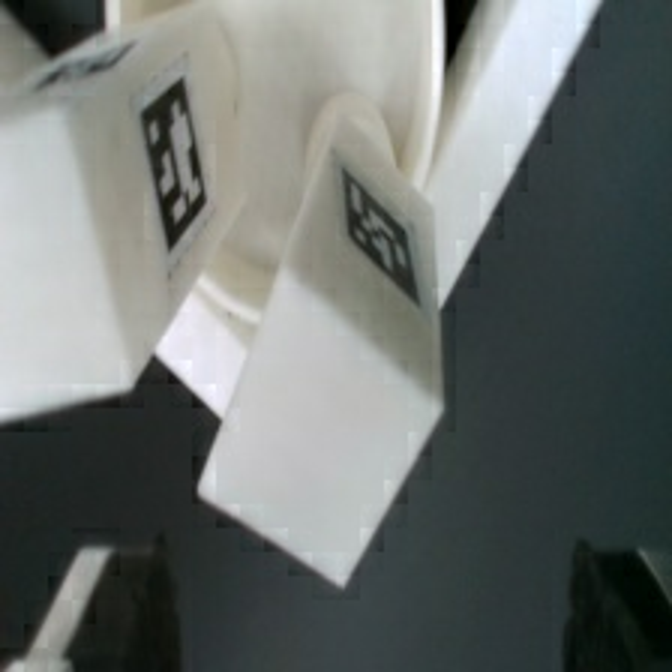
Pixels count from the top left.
Report the depth value at the tagged leg at (316, 406). I need it in cm.

8.9 centimetres

Tell me the width of the tagged leg at (316, 406) in the real world. I need it in cm.

3.6 centimetres

